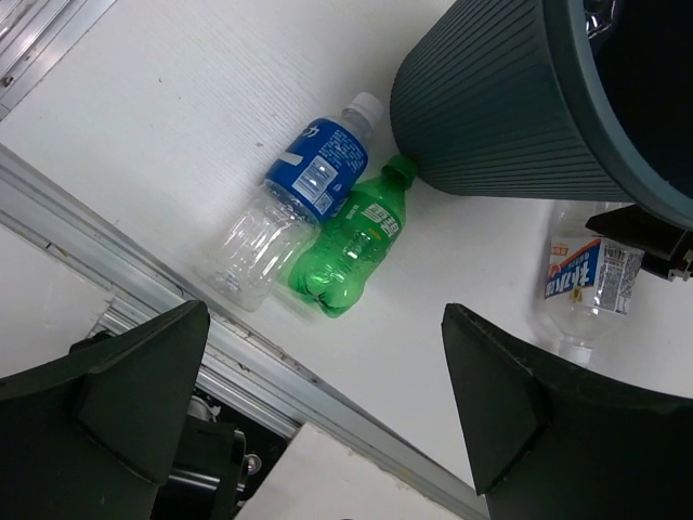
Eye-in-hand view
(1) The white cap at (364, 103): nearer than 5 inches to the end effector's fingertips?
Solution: No
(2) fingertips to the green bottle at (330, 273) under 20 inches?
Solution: Yes
